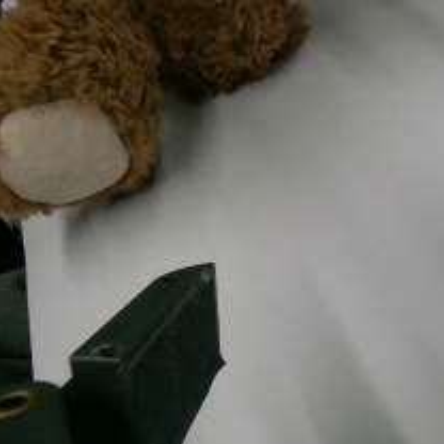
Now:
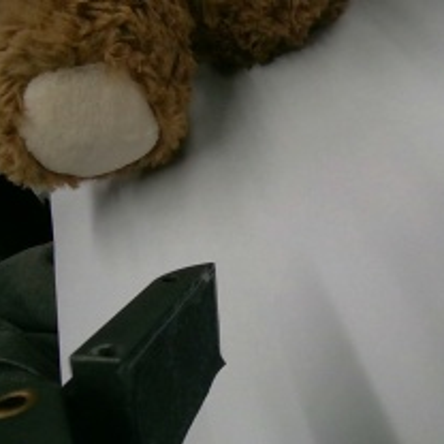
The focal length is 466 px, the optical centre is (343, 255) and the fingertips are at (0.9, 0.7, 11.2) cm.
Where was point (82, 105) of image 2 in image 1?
[54, 138]
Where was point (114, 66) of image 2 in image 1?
[85, 102]
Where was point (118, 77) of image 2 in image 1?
[89, 112]
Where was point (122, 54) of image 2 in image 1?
[93, 90]
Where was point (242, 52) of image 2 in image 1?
[207, 82]
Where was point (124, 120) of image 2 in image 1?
[96, 150]
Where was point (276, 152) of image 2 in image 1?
[241, 175]
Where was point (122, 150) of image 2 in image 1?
[94, 178]
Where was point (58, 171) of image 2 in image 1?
[32, 200]
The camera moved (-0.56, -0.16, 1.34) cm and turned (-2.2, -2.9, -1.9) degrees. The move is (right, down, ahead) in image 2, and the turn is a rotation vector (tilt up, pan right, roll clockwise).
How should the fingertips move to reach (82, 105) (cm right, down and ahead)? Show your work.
In image 1: (54, 138)
Lens distortion: small
With the camera's turn undone = (54, 138) rotated by (2.2, 2.9, 1.9) degrees = (87, 114)
Shift in y = 114 - 105 = 9 px, too small to triangulate
Depth by eye ≈ 16.8 cm
Right of the camera = (x - centre x) × depth / focal length = (82 - 343) × 16.8 / 466 = -9.4 cm
Down from the camera = (y - centre y) × depth / focal length = (105 - 255) × 16.8 / 466 = -5.4 cm
From the fingertips = (right, down, depth) - fingertips = (-9.4, -5.4, 16.8) - (0.9, 0.7, 11.2) = (-10.3, -6.1, 5.6) cm
Between the fingers? no
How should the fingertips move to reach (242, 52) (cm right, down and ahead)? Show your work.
In image 1: (207, 82)
Lens distortion: small
With the camera's turn undone = (207, 82) rotated by (2.2, 2.9, 1.9) degrees = (236, 60)
Shift in y = 60 - 52 = 8 px, too small to triangulate
Depth by eye ≈ 23.6 cm
Right of the camera = (x - centre x) × depth / focal length = (242 - 343) × 23.6 / 466 = -5.1 cm
Down from the camera = (y - centre y) × depth / focal length = (52 - 255) × 23.6 / 466 = -10.3 cm
From the fingertips = (right, down, depth) - fingertips = (-5.1, -10.3, 23.6) - (0.9, 0.7, 11.2) = (-6.0, -11.0, 12.4) cm
Between the fingers? no
